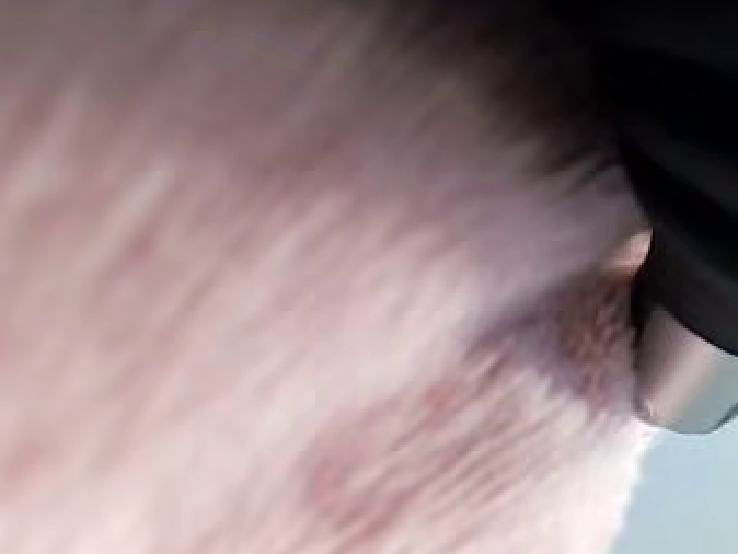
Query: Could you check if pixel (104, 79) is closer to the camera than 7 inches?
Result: Yes.
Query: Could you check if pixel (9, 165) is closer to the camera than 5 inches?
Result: Yes.
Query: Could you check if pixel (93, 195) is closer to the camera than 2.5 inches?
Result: No.
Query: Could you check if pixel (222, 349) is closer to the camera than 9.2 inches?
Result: Yes.
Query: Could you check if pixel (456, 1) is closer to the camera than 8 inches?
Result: Yes.
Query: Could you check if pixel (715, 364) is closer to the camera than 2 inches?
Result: No.
